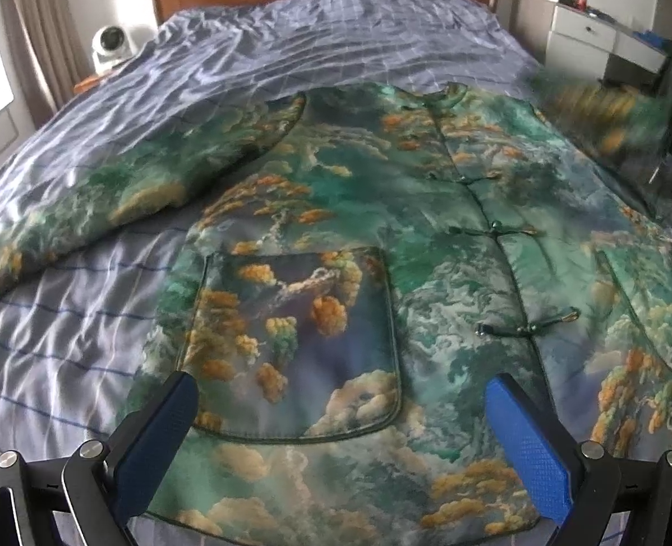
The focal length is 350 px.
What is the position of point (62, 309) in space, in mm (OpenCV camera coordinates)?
(-264, 34, 255)

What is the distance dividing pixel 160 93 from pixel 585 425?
876 mm

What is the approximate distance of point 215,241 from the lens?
27.3cm

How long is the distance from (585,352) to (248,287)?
0.784 feet

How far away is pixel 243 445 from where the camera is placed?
16.5 cm

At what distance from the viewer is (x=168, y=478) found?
0.484ft

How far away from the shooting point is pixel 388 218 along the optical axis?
281 millimetres

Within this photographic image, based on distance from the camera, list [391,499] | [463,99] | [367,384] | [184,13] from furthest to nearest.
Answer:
1. [184,13]
2. [463,99]
3. [367,384]
4. [391,499]

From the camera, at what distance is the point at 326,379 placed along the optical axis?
19.2 cm

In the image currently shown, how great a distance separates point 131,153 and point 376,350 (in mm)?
393

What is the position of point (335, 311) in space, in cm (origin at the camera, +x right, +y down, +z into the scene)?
(0.0, 2.5, 22.3)

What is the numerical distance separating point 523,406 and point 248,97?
58.0cm

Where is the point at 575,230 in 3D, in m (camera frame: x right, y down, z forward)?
(0.225, -0.041, 0.266)

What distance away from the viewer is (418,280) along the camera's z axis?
234 millimetres

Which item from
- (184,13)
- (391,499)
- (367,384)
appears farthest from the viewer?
(184,13)

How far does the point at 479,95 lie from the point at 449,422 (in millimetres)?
512

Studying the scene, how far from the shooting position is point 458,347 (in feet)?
0.652

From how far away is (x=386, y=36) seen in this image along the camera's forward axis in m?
0.939

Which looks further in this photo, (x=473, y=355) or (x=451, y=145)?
(x=451, y=145)

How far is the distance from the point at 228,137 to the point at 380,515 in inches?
16.28

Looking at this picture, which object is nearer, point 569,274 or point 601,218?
point 569,274

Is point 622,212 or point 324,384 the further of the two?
point 622,212

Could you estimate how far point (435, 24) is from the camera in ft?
3.437
